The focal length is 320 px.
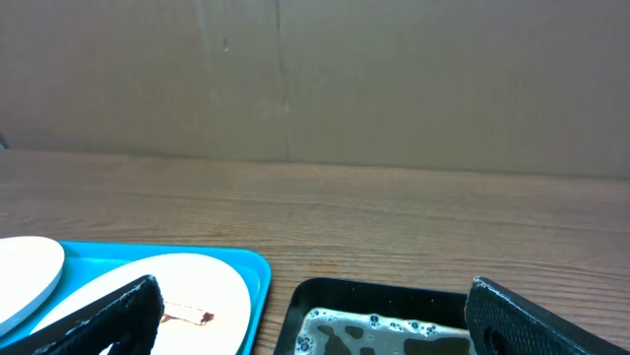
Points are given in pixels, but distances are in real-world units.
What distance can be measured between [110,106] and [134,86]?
0.086 meters

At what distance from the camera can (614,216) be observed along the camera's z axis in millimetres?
452

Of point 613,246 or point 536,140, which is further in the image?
point 536,140

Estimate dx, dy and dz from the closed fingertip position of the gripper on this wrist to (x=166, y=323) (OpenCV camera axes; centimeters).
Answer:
(-13.8, 10.6, 20.7)

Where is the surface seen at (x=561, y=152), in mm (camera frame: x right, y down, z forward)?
(434, -41, 550)

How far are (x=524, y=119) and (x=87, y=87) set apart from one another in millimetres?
849

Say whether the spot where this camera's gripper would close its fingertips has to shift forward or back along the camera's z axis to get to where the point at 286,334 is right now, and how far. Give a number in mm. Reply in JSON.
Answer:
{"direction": "forward", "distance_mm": 175}

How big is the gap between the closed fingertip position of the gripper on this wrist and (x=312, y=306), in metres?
0.229

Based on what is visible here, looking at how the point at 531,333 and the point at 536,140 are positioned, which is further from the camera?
the point at 536,140

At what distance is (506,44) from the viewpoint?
1.617ft

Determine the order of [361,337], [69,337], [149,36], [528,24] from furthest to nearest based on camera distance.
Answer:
[149,36]
[528,24]
[361,337]
[69,337]

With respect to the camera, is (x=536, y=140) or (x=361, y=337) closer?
(x=361, y=337)

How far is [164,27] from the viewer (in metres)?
0.576

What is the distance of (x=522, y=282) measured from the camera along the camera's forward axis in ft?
1.130

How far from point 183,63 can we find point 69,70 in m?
0.266

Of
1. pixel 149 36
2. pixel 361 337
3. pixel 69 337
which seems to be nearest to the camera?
pixel 69 337

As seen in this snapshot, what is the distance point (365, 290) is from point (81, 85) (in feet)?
2.354

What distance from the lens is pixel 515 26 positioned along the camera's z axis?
0.480 metres

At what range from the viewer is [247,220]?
0.471 metres

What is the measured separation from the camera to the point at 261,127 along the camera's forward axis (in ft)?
2.076

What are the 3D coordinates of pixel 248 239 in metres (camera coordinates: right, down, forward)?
(-0.085, 0.084, 0.428)

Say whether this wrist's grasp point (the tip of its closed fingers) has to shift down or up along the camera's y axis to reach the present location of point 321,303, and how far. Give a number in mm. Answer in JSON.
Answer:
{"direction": "down", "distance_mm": 88}

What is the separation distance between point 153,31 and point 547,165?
29.74 inches

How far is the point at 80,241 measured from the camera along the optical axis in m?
0.434

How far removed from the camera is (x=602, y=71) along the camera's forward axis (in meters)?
0.485

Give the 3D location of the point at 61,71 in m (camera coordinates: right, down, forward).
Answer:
(-0.524, -0.219, 0.661)

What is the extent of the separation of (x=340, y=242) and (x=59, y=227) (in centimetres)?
41.1
